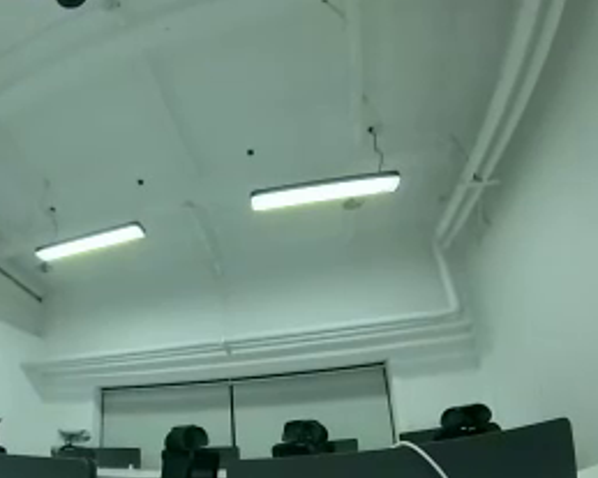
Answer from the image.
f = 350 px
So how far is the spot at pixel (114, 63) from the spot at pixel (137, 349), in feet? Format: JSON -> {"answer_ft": 8.8}
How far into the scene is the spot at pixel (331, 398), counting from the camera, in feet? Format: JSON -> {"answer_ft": 12.1}
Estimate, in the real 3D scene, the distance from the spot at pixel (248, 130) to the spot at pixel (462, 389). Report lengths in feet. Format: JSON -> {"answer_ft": 10.9}
